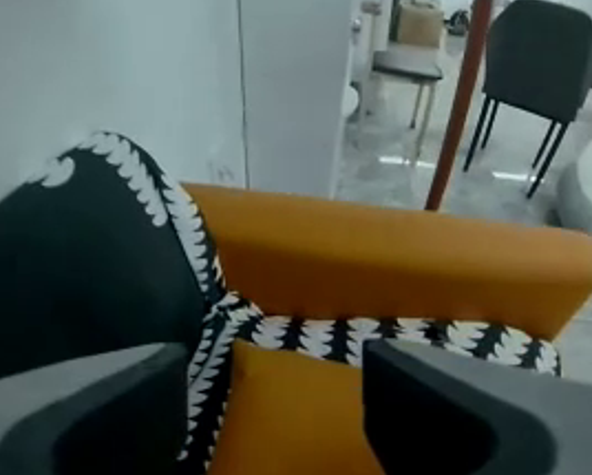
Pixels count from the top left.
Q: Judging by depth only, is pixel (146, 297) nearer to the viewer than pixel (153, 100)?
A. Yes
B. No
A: A
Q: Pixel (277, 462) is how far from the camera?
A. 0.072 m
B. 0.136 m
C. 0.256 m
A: C
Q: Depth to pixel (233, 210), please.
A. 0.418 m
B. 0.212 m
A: A
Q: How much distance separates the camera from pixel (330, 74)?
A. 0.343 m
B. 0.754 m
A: B
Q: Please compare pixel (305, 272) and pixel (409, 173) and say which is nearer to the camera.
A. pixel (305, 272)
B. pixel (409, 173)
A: A
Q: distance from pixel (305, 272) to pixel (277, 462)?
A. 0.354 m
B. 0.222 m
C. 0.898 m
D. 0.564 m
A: B
